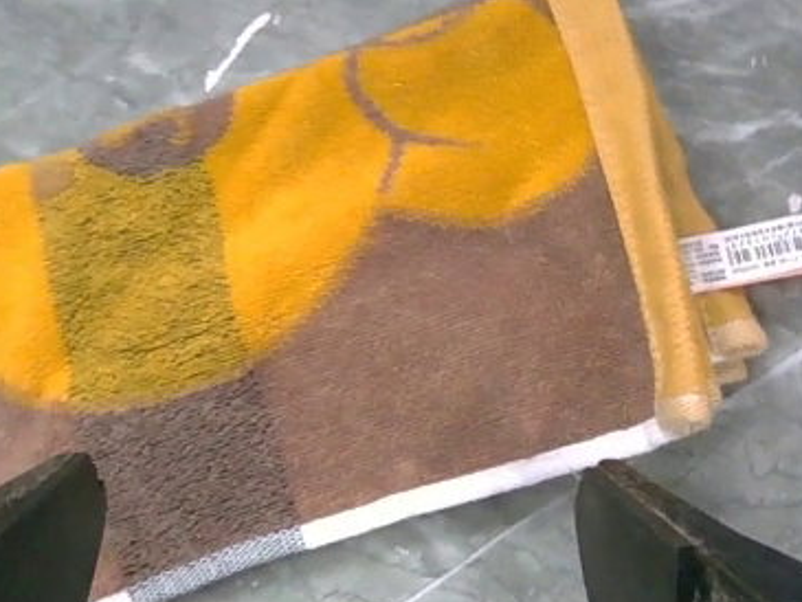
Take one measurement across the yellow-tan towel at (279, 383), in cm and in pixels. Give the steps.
Actual size ~ 12.3 cm
Opposite edges: (183, 109), (333, 538)
Size in the image = sqrt((333 - 183)**2 + (538 - 109)**2) = 454 px
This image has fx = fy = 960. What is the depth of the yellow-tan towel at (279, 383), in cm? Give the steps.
Depth = focal length * actual size / size in the image = 960 * 12.3 / 454 = 26.0 cm
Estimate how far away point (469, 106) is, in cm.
24.7
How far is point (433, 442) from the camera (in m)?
0.236
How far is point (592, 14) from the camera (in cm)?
23.7
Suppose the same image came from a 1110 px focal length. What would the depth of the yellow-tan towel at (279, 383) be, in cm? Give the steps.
Depth = focal length * actual size / size in the image = 1110 * 12.3 / 454 = 30.1 cm
